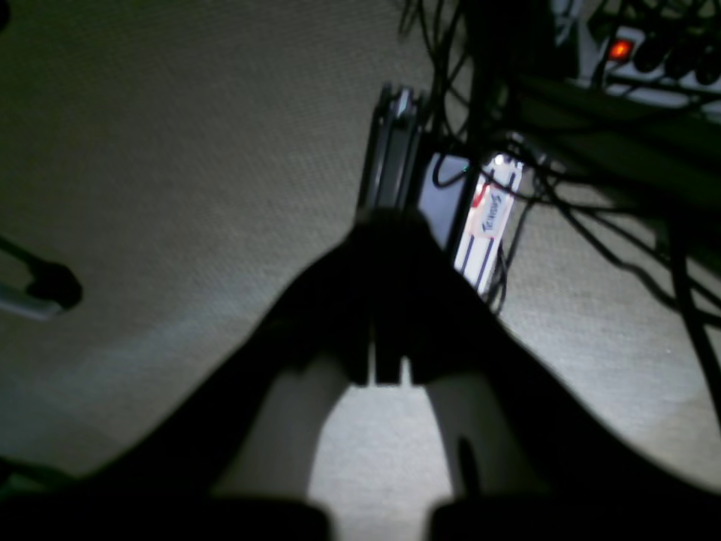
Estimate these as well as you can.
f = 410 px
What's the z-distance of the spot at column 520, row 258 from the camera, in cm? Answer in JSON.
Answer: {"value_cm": 68.1}
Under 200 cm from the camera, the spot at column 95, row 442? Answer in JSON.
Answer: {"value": true}
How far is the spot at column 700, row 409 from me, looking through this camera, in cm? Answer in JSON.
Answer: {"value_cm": 82.5}
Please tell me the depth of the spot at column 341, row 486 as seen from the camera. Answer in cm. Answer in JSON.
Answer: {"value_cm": 99.1}
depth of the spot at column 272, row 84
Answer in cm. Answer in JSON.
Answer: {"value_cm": 57.0}
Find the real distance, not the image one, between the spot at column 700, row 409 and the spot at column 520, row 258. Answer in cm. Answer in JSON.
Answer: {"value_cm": 58.4}
